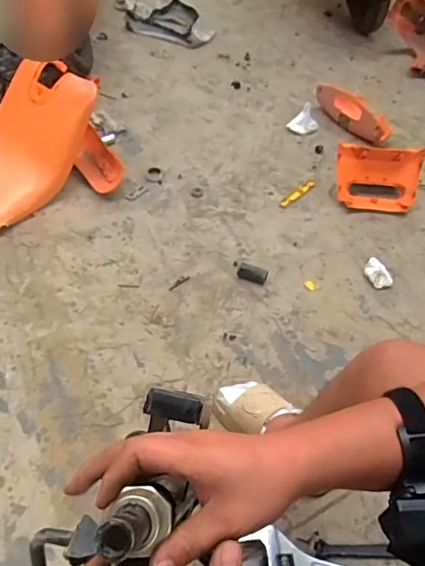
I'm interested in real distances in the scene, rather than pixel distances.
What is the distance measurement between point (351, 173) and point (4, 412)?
41.72 inches

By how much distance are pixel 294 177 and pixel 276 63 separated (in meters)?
0.695

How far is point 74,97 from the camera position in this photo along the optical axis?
135.8cm

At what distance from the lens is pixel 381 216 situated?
1360mm

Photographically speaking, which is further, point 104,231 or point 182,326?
point 104,231

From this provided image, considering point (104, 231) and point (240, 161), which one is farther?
point (240, 161)

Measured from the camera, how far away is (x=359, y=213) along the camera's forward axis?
1360 mm

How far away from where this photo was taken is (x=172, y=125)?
1.636 meters

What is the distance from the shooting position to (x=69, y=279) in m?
1.215

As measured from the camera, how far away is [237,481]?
32.0 centimetres

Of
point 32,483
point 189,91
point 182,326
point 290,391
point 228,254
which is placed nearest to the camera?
point 32,483

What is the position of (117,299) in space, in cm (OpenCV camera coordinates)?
(-22.4, 4.1, 118.5)

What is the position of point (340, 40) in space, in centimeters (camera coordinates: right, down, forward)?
(51.5, -96.2, 202.6)

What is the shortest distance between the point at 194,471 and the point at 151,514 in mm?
39

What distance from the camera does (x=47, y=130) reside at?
1361mm

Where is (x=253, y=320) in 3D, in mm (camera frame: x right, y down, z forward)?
(95, 89, 1136)

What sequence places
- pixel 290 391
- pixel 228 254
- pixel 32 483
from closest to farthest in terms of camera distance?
pixel 32 483 < pixel 290 391 < pixel 228 254

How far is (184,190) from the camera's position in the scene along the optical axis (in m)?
1.417

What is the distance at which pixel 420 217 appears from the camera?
1.381 metres

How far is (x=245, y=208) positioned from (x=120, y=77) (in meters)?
0.728

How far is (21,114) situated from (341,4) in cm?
155.2

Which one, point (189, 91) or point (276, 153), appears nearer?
point (276, 153)

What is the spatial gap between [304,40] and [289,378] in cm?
154.2
